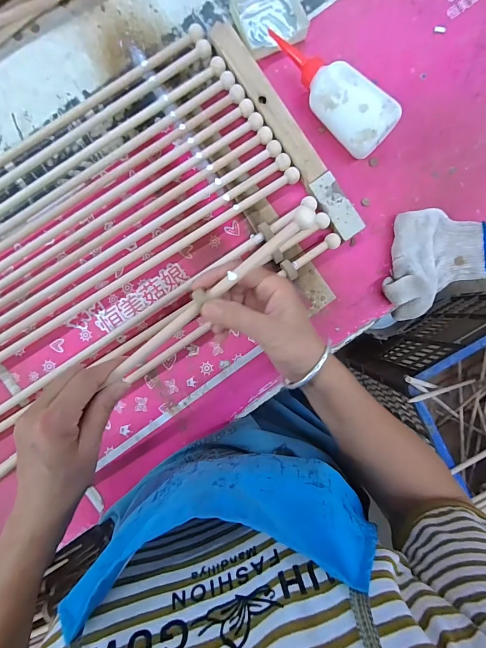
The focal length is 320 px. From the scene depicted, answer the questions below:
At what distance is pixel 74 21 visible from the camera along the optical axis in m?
0.389

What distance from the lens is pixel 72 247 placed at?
39.8 cm

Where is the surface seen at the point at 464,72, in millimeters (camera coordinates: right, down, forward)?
(276, -313, 399)

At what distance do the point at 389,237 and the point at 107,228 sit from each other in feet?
1.159

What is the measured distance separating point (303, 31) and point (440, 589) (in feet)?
1.840

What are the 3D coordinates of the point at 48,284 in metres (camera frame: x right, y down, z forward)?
(-0.243, -0.049, 0.400)

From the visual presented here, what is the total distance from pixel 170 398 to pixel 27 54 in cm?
45.5

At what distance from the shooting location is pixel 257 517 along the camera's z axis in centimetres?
20.5

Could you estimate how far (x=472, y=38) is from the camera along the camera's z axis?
0.397 meters

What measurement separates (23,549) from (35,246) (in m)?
0.319

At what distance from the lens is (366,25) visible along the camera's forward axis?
15.61 inches

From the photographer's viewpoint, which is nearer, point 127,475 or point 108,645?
point 108,645

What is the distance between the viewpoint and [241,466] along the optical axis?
0.875 ft

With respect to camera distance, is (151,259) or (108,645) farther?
(151,259)

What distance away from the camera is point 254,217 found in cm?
40.0

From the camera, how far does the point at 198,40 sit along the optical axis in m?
0.380

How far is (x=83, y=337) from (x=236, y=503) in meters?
0.291

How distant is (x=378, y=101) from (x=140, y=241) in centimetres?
30.8

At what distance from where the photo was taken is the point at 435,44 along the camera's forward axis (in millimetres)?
396

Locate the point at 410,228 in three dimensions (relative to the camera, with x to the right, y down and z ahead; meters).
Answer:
(0.200, -0.115, 0.383)
